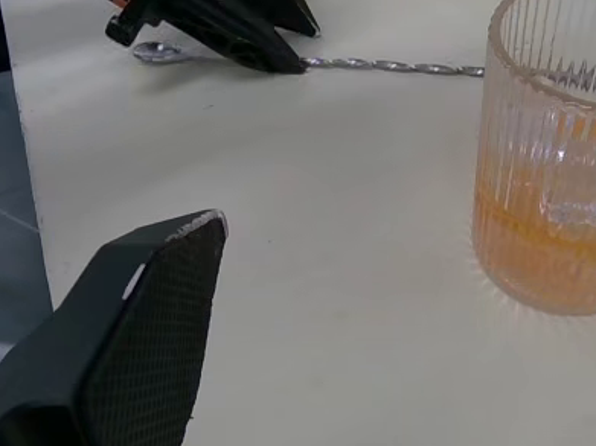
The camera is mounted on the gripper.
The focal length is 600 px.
closer one (point (459, 425), point (180, 414))	point (180, 414)
deeper of point (298, 433) and point (55, 64)	point (55, 64)
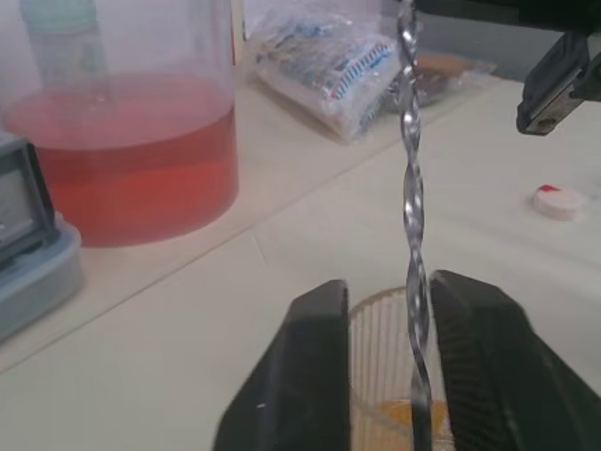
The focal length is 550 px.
closer one (the cap seen at (557, 201), point (454, 7))	point (454, 7)
deeper of point (310, 120) and point (167, 290)	point (310, 120)
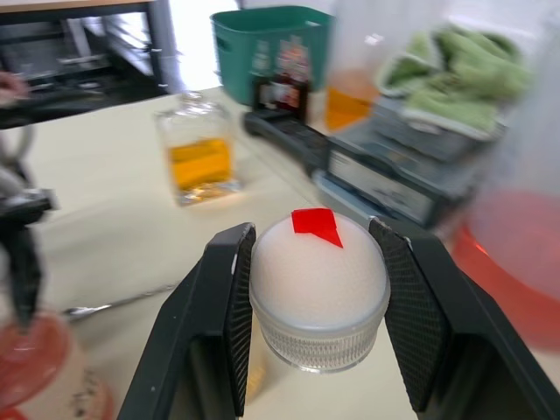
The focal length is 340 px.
closer one (the round white screw cap seen at (319, 293), point (416, 116))	round white screw cap seen at (319, 293)
deeper of point (472, 229) and point (211, 127)	point (211, 127)
